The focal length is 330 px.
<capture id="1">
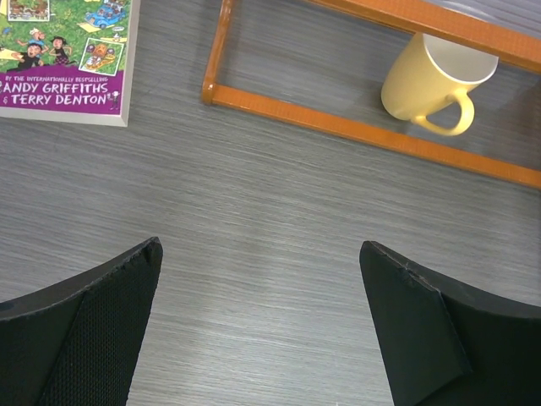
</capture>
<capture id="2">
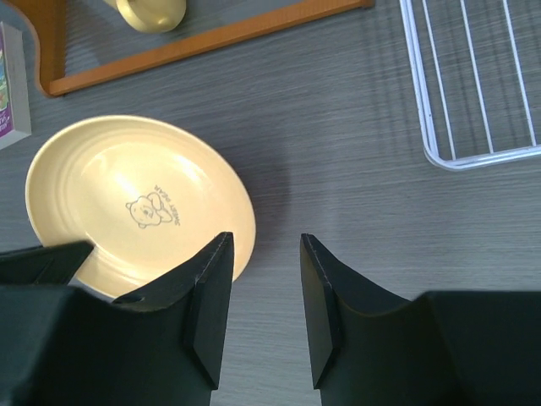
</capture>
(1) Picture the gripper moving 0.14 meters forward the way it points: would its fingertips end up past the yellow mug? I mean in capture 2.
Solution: no
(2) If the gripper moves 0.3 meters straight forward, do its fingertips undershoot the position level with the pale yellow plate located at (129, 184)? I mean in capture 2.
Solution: no
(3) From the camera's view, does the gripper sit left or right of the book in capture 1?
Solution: right
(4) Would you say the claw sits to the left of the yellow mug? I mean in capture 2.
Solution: no
